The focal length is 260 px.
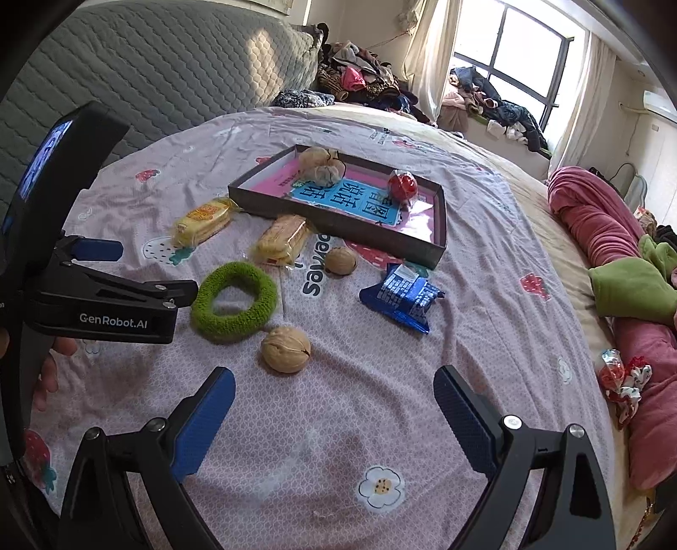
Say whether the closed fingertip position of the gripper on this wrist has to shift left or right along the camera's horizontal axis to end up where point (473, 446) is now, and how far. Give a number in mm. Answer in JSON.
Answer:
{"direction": "right", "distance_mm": 48}

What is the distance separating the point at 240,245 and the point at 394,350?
199 mm

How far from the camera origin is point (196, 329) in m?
0.189

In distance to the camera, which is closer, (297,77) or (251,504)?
(251,504)

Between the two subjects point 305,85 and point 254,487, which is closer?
point 254,487

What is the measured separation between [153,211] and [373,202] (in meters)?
0.341

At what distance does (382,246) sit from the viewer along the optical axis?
0.313 metres

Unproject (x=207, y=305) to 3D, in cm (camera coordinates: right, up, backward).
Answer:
(-10.7, -0.8, -19.8)

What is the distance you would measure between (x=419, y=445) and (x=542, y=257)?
468mm

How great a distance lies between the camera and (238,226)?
30.6 centimetres

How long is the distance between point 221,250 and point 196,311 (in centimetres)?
10.0

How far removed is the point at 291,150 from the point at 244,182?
0.163 metres

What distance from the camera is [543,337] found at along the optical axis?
0.245m

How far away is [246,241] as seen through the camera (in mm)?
286

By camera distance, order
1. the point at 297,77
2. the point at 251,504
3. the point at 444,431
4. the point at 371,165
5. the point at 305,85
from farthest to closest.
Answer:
the point at 305,85
the point at 297,77
the point at 371,165
the point at 444,431
the point at 251,504

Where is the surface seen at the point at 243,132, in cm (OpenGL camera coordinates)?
(-24.9, 44.2, -56.9)

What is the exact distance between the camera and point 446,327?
0.232 meters

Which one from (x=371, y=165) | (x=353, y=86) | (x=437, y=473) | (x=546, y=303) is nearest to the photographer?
(x=437, y=473)

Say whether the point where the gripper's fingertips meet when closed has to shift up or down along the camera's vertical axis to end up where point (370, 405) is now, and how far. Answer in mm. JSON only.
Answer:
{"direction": "down", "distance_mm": 41}

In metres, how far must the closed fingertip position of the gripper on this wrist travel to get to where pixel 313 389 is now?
0.056

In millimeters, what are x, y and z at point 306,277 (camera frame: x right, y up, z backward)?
(-30, 18, -259)

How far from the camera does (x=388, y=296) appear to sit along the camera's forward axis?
0.229 metres

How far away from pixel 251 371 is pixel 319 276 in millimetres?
123

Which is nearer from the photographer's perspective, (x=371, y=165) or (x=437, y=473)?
(x=437, y=473)

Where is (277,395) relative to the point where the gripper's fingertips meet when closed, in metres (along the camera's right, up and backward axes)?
(-0.041, -0.031, -0.036)

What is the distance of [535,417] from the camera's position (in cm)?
17.0

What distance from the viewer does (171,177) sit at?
36.7 centimetres
